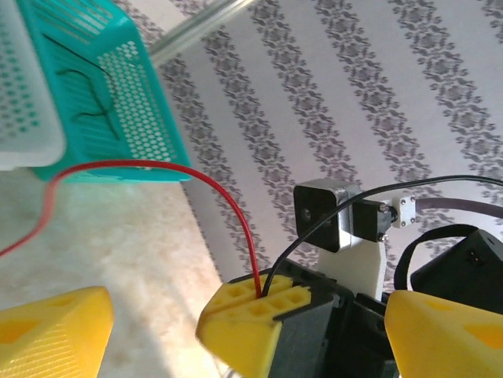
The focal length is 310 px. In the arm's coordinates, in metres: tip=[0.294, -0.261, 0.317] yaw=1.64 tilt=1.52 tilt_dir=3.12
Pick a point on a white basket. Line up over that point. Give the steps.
White basket: at (32, 137)
Going straight down, the gripper lands: left of the image
Offset right in the image ≈ -0.074 m (measured in the arm's xy plane; from this camera angle, the point appears right of the landing spot)
Offset up in the image ≈ 0.229 m
Image right, in the arm's axes = (cos(yaw), sin(yaw)) = (cos(1.64), sin(1.64)) = (-0.069, 0.998)
Image up, in the arm's axes = (-sin(yaw), cos(yaw)) = (-0.998, -0.069)
Move = offset right * image right + offset up * image up = -0.074 * (-0.069, 0.998) + 0.229 * (-0.998, -0.069) = (-0.223, -0.090) m
New position = tip + move = (0.294, -0.261) + (-0.223, -0.090) = (0.071, -0.351) m
Length of the move = sqrt((-0.223)^2 + (-0.090)^2) = 0.240 m
Already lined up (within 0.02 m)? 0.240 >= 0.02, so no
